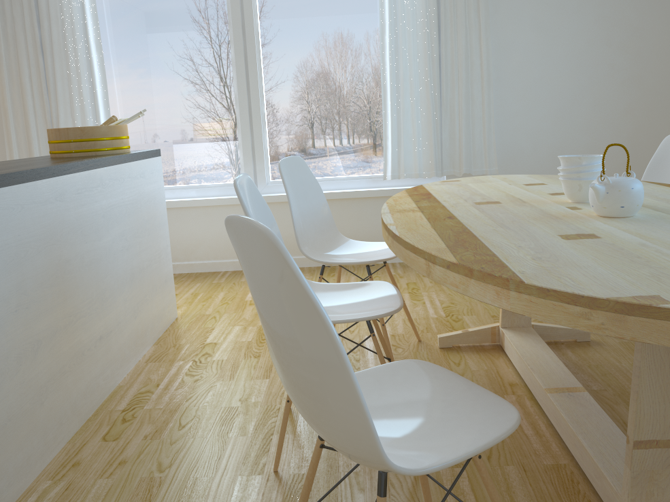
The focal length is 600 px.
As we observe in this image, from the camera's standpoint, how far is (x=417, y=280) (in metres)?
3.87

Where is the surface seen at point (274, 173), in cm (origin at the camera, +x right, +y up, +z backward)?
(-44, 57, -437)

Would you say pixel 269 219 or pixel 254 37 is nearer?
pixel 269 219

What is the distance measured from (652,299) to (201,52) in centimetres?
381

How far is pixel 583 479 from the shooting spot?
1.75 m

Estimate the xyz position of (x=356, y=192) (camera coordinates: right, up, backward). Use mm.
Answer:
(154, 414, -4235)

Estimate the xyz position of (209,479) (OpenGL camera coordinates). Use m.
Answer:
(-0.38, -0.69, -1.86)

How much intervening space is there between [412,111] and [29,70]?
8.72 feet

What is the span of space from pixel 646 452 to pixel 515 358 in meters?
1.02

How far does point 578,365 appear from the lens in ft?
8.19

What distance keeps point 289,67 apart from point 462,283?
3246 millimetres

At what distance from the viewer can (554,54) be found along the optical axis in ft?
13.3

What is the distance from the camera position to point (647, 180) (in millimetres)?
2884

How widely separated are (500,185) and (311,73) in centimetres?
206

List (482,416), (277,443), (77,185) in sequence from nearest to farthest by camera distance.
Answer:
(482,416), (277,443), (77,185)

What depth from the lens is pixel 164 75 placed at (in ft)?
13.9

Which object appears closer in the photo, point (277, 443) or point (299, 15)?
point (277, 443)

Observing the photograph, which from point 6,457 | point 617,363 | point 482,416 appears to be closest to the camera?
point 482,416

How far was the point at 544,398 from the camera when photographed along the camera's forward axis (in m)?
2.10

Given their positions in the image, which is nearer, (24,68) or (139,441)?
(139,441)

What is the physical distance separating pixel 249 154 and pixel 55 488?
2833 millimetres

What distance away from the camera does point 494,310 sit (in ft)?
10.6

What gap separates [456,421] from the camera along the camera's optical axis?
120 cm
